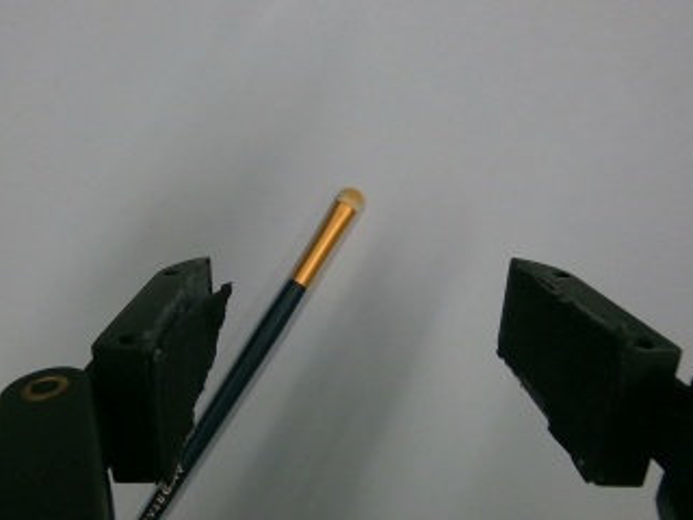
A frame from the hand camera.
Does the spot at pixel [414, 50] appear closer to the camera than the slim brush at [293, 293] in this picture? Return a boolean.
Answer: False
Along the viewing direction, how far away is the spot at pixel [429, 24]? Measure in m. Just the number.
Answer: 0.210
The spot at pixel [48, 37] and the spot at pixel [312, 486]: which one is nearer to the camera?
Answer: spot at pixel [312, 486]
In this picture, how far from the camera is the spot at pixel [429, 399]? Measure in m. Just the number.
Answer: 0.167
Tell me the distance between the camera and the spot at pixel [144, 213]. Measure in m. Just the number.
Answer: 0.182
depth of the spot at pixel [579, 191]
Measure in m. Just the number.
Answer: 0.191
